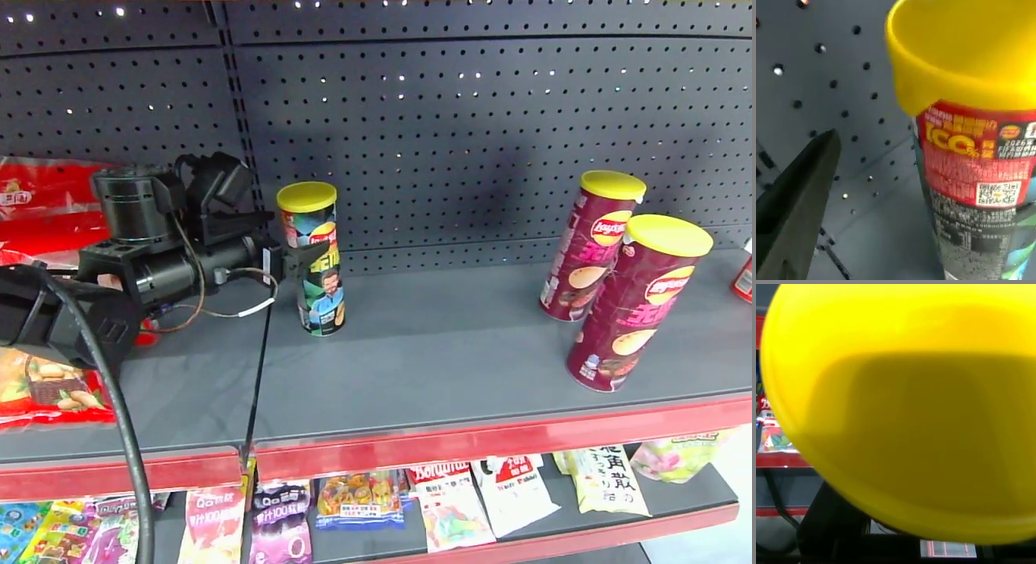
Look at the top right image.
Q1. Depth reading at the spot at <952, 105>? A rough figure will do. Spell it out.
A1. seven centimetres

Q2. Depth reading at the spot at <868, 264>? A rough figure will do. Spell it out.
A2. twenty-five centimetres

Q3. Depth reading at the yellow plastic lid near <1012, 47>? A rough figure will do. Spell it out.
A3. seven centimetres

